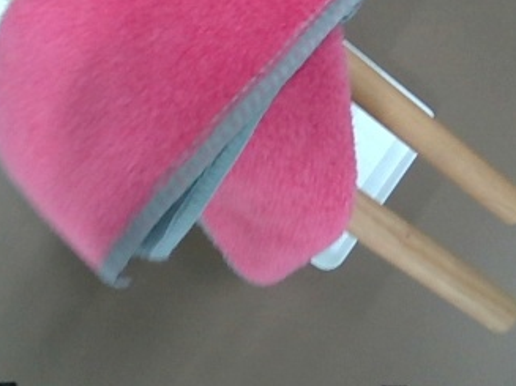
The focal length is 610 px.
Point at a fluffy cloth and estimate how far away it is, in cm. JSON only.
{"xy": [142, 59], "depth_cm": 15.7}
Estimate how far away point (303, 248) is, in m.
0.201
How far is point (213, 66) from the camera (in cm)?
16.1
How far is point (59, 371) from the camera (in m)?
0.324
